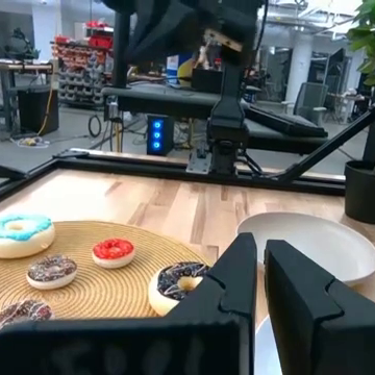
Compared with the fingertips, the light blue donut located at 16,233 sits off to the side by 28.7 cm left.
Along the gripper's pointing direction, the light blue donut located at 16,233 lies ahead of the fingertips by 28.3 cm.
